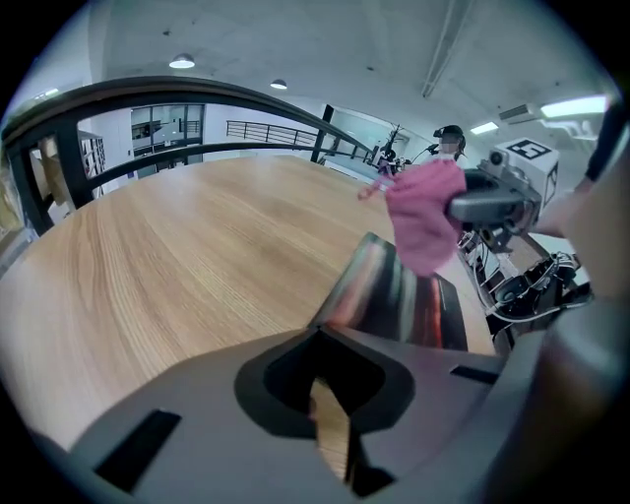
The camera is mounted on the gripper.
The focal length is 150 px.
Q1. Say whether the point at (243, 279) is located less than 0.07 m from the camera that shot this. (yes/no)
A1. No

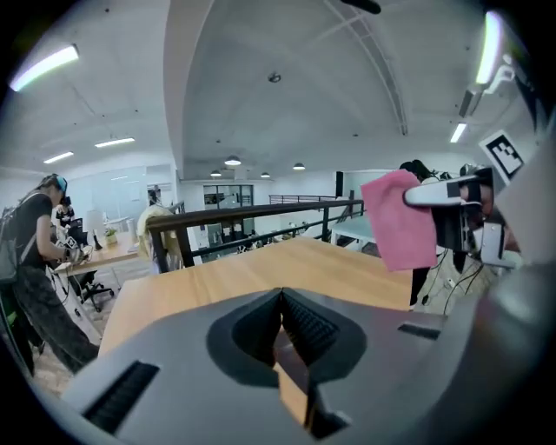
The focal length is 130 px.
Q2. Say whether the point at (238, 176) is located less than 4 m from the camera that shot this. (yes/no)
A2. No

